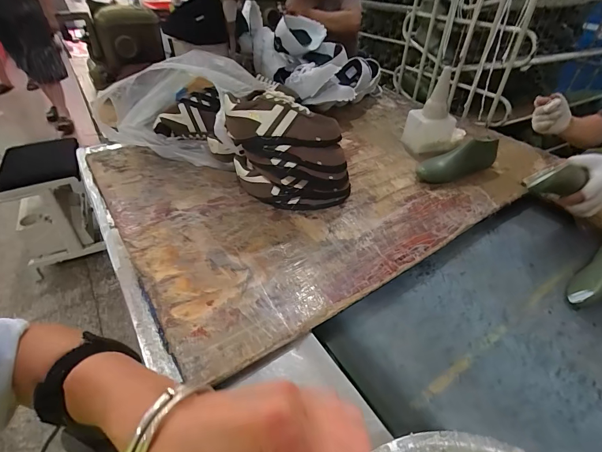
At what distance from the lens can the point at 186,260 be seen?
2.105 feet

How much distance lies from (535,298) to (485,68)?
940 mm

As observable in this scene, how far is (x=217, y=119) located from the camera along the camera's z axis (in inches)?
29.96

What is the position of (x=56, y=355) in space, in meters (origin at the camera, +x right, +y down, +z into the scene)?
(-0.187, 0.099, 0.254)

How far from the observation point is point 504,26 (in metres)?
1.104

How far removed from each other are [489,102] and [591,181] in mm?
708

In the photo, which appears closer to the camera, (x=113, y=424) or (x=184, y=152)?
(x=113, y=424)

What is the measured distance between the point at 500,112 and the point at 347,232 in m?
0.970

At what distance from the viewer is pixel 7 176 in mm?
1379

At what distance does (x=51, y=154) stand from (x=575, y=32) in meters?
2.482

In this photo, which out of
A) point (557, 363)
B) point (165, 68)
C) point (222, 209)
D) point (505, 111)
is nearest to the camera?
point (557, 363)

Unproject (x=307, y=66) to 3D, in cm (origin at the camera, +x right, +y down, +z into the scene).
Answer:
(2.3, -56.2, 116.7)

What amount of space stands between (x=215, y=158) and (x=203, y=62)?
25.6cm

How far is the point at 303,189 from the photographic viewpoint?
2.446 ft

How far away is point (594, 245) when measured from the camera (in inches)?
29.44

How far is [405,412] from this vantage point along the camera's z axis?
0.472 meters

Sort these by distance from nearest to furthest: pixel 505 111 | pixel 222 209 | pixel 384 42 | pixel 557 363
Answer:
pixel 557 363
pixel 222 209
pixel 505 111
pixel 384 42

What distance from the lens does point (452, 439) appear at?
13.76 inches

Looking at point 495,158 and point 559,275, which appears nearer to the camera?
point 559,275

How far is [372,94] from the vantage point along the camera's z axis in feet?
4.331

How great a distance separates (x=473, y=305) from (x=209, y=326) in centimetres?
48.8

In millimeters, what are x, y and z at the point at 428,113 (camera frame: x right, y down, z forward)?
(360, -317, 938)

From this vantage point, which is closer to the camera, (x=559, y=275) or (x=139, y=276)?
(x=139, y=276)
